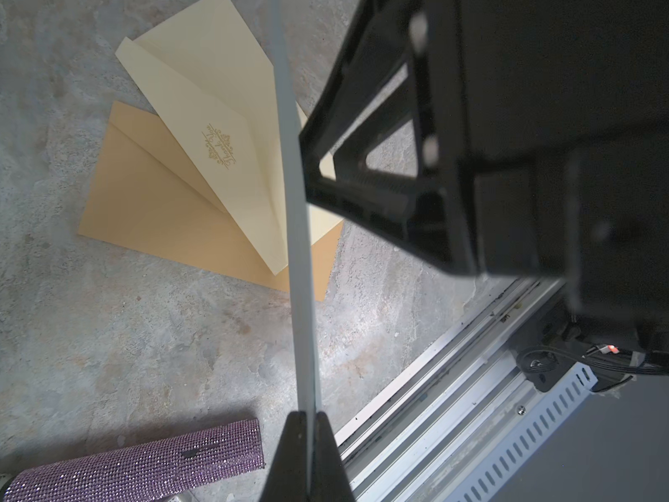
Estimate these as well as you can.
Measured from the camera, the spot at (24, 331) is 198 mm away.
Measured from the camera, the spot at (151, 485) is 193 mm away.
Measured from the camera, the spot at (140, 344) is 222 mm away.
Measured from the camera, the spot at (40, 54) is 207 mm away.
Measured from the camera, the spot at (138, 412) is 220 mm away.
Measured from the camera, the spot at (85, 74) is 215 mm away.
